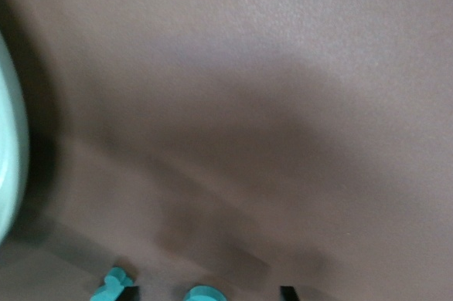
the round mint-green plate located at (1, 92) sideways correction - left: 2.8in
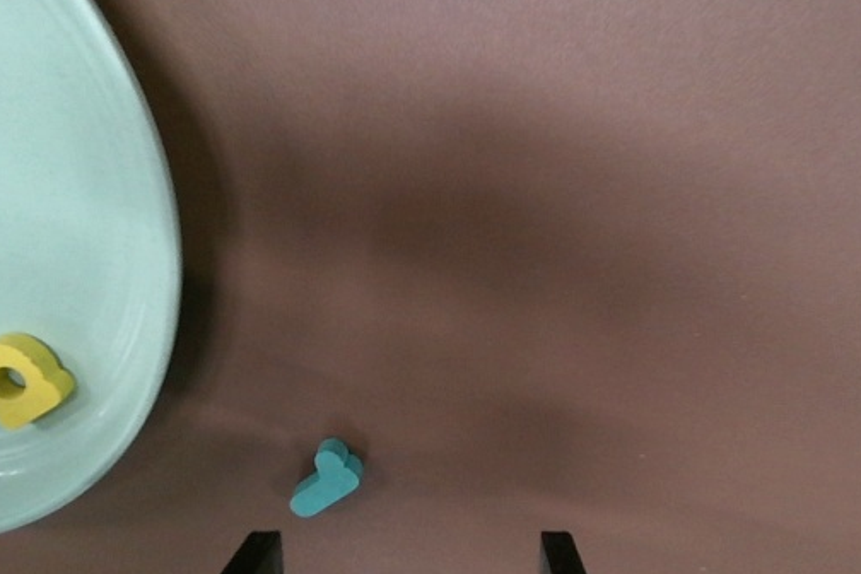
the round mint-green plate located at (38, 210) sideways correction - left: 4.0in
